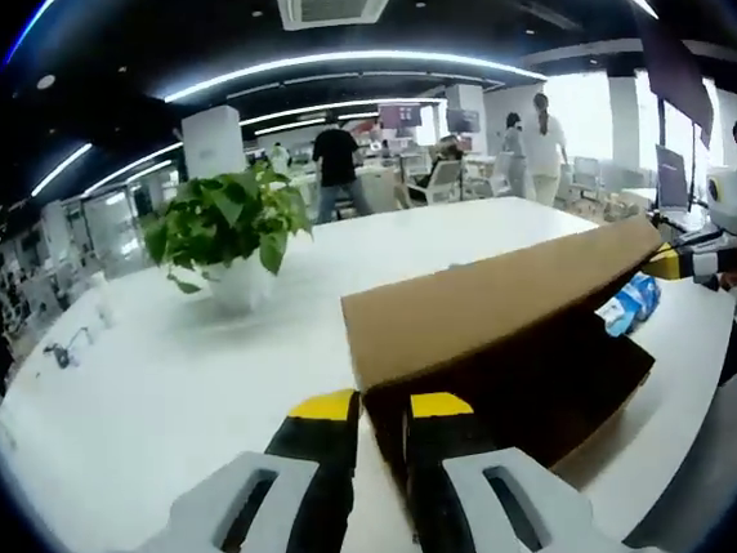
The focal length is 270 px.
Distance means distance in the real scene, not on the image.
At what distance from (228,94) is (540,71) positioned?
20.299 ft

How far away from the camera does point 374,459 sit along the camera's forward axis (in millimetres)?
240

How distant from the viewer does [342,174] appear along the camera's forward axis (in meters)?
2.69

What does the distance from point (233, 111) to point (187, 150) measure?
1.24m

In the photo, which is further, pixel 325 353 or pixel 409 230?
pixel 409 230

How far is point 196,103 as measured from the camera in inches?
142.15

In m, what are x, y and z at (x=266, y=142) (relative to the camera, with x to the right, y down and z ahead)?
(-2.447, -3.121, 5.543)

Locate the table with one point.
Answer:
[152, 374]

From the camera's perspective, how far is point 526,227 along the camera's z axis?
785mm

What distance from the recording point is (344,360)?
1.275 ft

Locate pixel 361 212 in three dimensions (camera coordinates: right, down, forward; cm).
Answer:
(-8.2, -71.6, 297.9)

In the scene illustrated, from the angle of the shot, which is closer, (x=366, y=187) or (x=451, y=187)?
(x=451, y=187)

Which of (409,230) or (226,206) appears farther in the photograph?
(409,230)

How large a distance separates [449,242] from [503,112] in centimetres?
629.2

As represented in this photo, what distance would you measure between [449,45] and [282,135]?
415.8 centimetres

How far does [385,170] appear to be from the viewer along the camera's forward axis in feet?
9.83

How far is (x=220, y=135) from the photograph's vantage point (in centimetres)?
423.7

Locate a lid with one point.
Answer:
[500,303]

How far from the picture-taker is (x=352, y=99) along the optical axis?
5.45 m

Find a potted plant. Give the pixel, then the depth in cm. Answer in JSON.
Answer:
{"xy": [222, 226], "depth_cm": 41.4}
